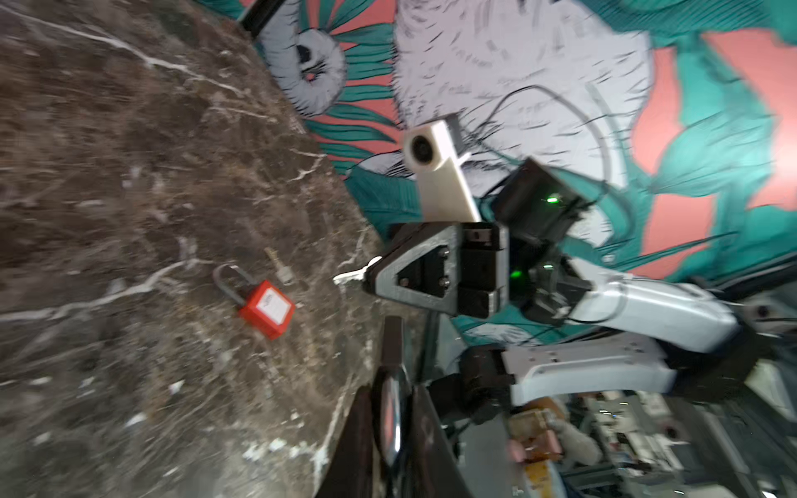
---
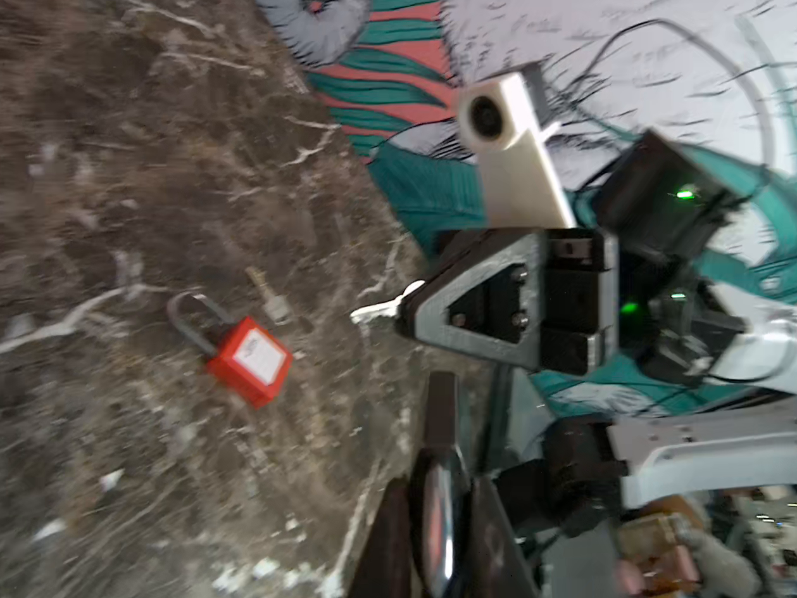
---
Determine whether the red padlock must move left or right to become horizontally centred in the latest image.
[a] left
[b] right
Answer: [b] right
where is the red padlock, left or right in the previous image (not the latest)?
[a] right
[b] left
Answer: [b] left
